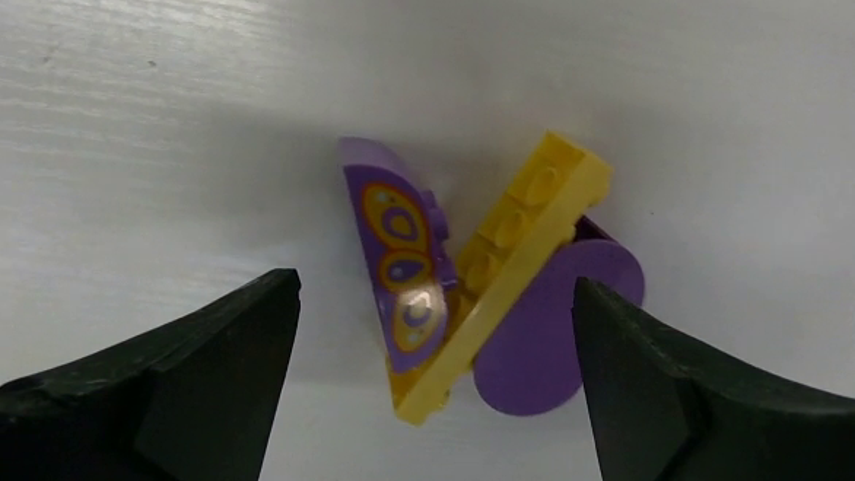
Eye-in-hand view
Vertical direction in the photo, the round purple brick @ (550,335) to the yellow plate @ (520,241): up.
Best lateral move for the gripper to line up with the yellow plate @ (520,241): right.
To come in line with the gripper, the round purple brick @ (550,335) has to travel across the image to the left.
